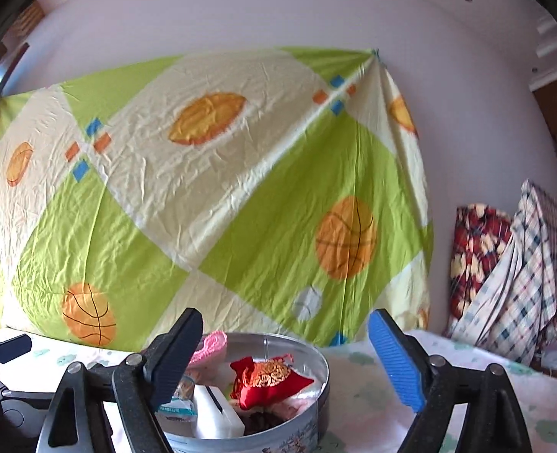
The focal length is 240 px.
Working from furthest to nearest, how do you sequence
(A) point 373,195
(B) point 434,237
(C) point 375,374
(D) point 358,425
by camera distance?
(B) point 434,237 → (A) point 373,195 → (C) point 375,374 → (D) point 358,425

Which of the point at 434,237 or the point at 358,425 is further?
the point at 434,237

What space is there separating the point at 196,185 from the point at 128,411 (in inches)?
15.66

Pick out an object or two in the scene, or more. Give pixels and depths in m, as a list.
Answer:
- white block (215, 411): 0.153 m
- red embroidered pouch (271, 381): 0.207 m

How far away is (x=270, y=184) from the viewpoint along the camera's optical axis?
42.6cm

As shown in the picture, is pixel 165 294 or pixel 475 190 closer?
pixel 165 294

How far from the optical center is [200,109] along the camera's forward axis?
16.28 inches

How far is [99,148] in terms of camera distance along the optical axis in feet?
1.197

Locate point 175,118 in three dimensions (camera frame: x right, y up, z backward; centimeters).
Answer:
(-20.5, 21.9, -40.2)

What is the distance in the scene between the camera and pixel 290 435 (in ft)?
0.450

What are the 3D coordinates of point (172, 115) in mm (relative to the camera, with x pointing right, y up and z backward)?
(-213, 227, -401)

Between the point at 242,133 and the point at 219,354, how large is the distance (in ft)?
1.242

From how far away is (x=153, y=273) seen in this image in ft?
1.233

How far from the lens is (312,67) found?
0.475 m

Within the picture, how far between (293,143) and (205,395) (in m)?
0.428

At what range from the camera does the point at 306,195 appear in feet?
1.505

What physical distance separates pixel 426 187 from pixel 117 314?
71.6 centimetres

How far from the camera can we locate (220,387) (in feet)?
0.832
